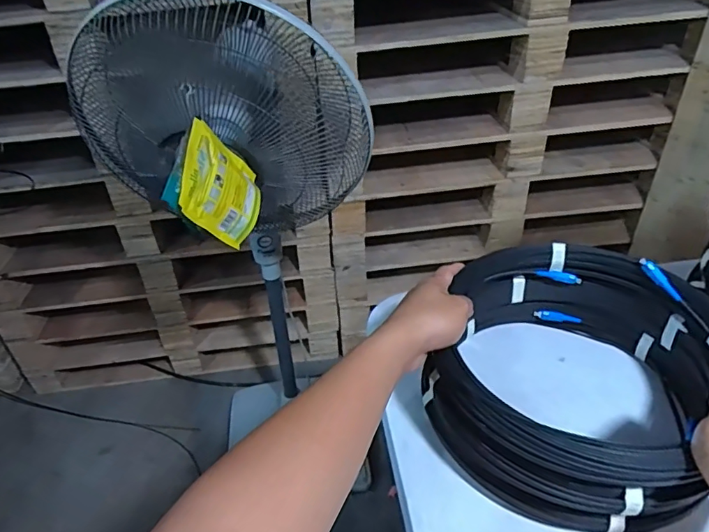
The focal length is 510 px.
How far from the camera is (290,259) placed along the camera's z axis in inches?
55.26

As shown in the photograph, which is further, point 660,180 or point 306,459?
point 660,180

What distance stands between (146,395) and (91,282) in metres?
0.43

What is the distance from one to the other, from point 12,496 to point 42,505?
0.302 feet

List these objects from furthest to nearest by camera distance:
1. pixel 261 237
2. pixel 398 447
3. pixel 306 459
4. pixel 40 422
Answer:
pixel 40 422 → pixel 261 237 → pixel 398 447 → pixel 306 459

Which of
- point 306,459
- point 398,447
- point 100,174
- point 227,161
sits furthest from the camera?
point 100,174

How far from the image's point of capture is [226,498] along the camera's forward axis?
12.52 inches

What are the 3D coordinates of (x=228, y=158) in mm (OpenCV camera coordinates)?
(-163, -138, 642)

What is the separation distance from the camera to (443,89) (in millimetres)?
1168

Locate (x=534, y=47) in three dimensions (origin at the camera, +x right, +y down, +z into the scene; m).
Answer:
(0.393, -0.480, 1.141)

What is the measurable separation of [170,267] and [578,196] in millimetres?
1127

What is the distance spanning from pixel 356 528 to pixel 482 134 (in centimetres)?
96.1

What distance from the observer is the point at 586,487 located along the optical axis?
0.42 m

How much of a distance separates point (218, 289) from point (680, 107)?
1265mm

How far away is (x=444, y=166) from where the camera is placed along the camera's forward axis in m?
1.36

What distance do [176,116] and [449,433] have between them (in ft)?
1.98

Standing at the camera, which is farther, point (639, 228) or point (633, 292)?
point (639, 228)

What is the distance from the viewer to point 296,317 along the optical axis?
152.6 cm

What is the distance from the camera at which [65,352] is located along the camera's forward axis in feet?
4.87

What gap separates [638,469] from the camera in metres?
0.40

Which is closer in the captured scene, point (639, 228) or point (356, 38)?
point (356, 38)

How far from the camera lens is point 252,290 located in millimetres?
1511

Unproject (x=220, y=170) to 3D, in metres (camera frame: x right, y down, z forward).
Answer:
(-0.169, -0.121, 0.629)
